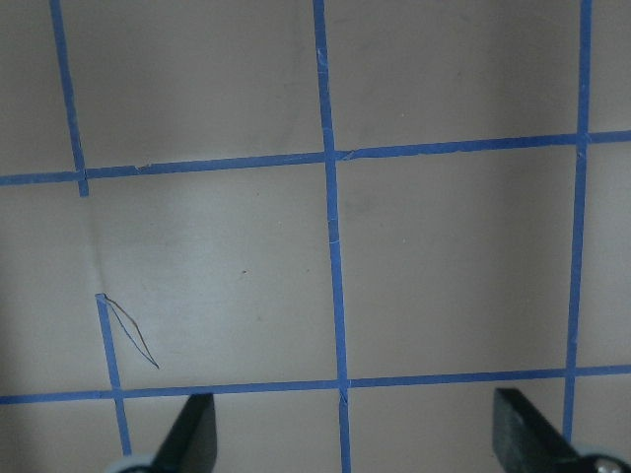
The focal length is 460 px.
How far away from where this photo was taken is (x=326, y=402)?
19.55 inches

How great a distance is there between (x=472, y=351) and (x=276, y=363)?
20.7 centimetres

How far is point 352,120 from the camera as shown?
17.15 inches

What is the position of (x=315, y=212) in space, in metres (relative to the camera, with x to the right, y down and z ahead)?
(-0.003, -0.024, 0.455)

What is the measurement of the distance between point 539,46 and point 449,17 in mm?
88

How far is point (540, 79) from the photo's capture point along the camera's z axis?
1.387ft

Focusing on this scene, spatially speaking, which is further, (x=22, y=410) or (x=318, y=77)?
(x=22, y=410)

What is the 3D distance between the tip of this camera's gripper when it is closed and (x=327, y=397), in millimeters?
355

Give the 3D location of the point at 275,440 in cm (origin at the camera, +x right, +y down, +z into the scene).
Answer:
(-4.7, 22.7, 50.9)

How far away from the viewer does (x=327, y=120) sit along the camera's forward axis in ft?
1.432

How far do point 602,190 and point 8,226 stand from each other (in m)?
0.594

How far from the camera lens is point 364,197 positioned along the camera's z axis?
0.450 metres

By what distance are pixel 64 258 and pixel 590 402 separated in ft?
1.882

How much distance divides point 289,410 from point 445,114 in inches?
13.65

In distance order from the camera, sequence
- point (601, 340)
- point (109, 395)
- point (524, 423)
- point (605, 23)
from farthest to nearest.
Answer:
point (109, 395), point (601, 340), point (605, 23), point (524, 423)

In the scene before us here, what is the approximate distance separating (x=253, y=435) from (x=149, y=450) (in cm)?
12.2

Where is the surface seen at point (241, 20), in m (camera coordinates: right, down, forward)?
(-0.070, -0.199, 0.420)

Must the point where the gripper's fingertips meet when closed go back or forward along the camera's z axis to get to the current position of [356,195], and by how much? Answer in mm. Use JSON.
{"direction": "forward", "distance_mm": 290}

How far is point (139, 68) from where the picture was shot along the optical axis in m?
0.432

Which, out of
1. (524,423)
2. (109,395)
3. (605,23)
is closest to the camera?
(524,423)

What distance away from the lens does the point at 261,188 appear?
17.77 inches

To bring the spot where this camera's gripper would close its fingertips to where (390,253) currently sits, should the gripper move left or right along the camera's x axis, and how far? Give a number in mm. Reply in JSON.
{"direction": "right", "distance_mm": 62}

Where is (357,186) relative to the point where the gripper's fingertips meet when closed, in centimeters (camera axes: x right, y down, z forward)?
(2.7, -10.6, 28.8)

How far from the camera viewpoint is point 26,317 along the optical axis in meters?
0.488

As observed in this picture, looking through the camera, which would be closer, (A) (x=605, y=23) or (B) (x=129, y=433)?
(A) (x=605, y=23)

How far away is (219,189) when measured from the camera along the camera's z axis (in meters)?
0.453

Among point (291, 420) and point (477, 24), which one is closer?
point (477, 24)
